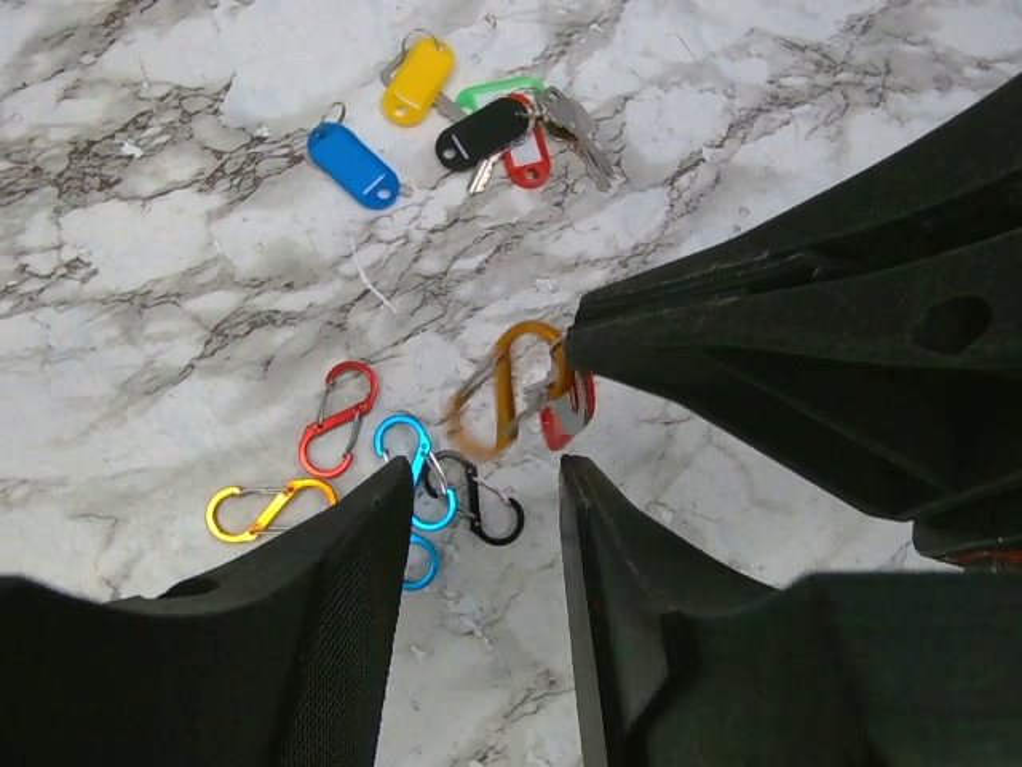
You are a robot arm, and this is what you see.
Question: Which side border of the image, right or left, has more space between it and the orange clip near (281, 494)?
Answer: Right.

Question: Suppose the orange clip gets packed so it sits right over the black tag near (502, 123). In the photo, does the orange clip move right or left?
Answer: Right.

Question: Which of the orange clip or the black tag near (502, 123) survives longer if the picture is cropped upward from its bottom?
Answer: The black tag.

